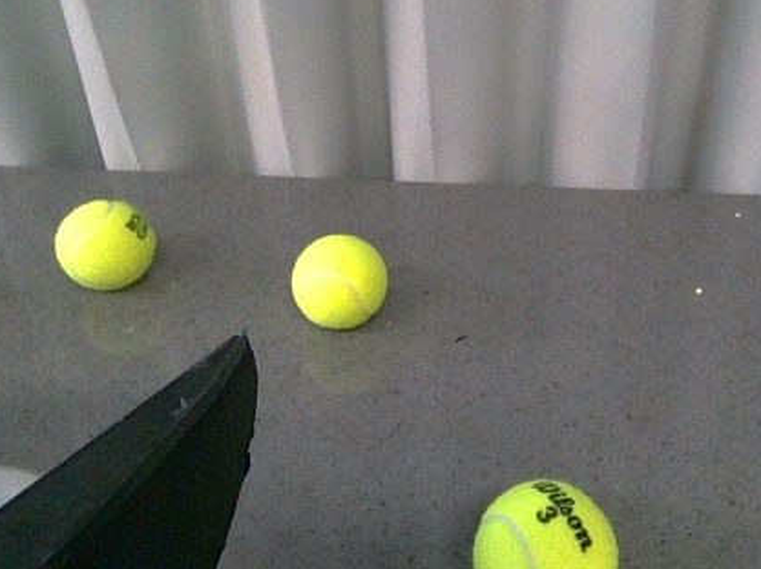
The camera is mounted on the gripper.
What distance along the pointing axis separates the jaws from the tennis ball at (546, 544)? about 123 millimetres
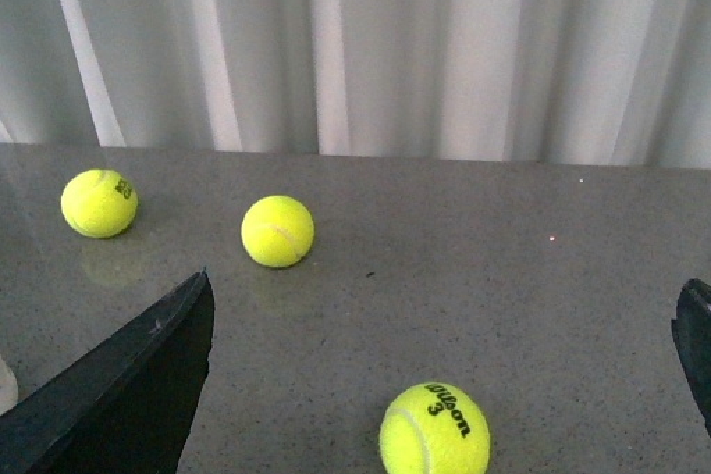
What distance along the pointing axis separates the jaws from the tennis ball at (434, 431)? about 122 millimetres
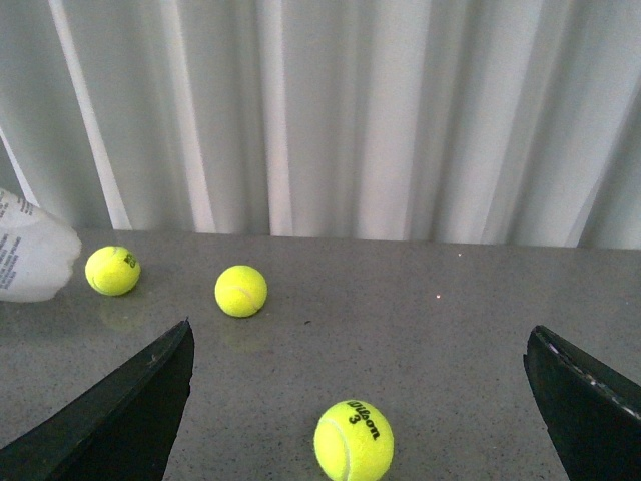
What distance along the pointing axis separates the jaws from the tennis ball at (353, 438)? about 120 millimetres
